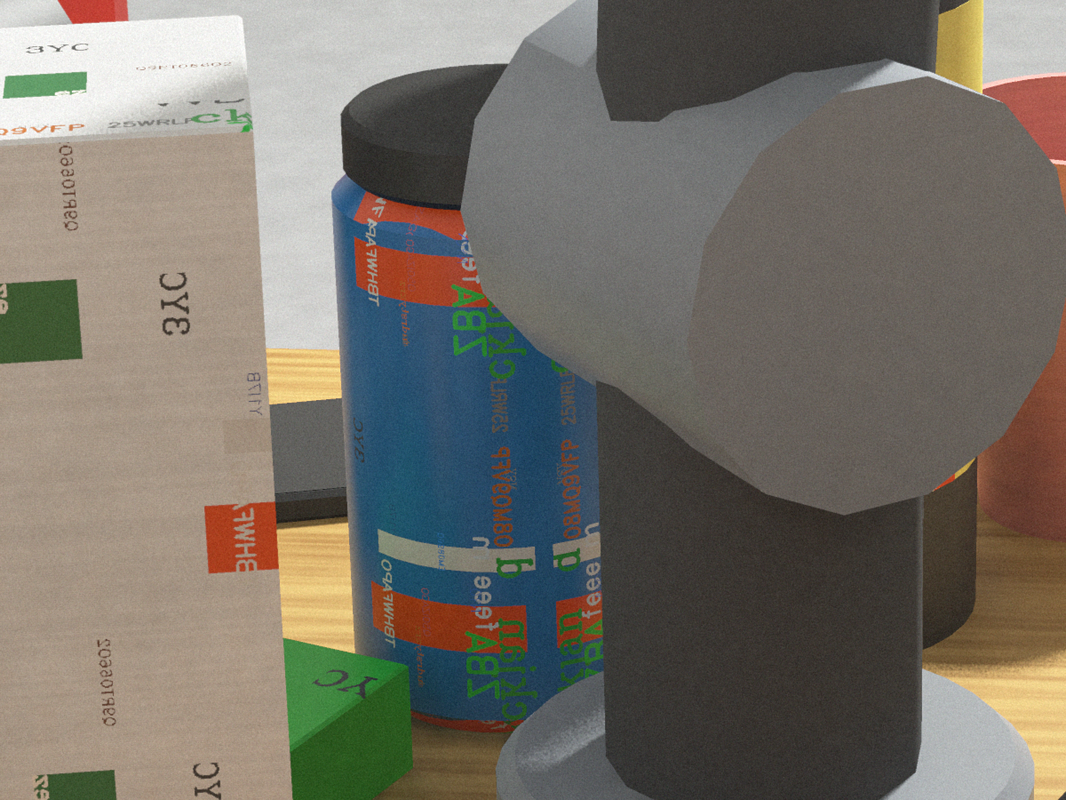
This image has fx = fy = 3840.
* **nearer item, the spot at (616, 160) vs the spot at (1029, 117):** The spot at (616, 160).
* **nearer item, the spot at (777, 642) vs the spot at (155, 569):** The spot at (155, 569).
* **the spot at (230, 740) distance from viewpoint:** 65.3 cm.
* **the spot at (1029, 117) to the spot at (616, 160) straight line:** 29.8 cm.
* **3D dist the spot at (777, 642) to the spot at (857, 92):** 11.5 cm.
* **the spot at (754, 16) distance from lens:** 70.1 cm.
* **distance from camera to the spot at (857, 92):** 69.2 cm.
